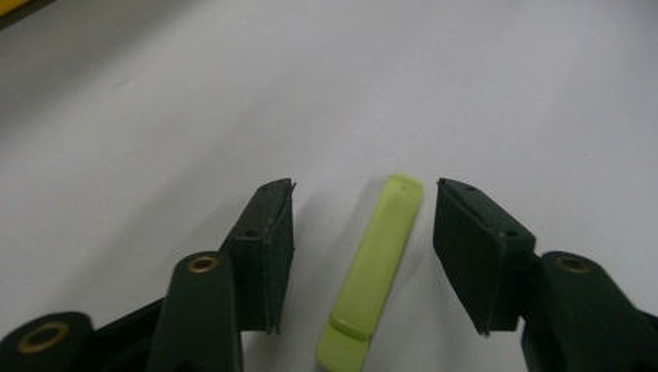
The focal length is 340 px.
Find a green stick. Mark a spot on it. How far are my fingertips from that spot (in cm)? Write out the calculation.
Where the fingertips would meet: pixel (357, 208), depth: about 11.4 cm
Green stick: pixel (373, 272), depth: about 10.2 cm
Ahead = object depth - fingertip depth = 10.2 - 11.4 = -1.2 cm
Right of the fingertips: about 0.4 cm
Down from the fingertips: about 1.9 cm
Total distance = sqrt(ahead^2 + right^2 + down^2) = sqrt((-1.2)^2 + 0.4^2 + 1.9^2) = 2.3 cm
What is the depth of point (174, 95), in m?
0.14
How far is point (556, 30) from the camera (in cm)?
16.7
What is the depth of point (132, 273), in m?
0.11
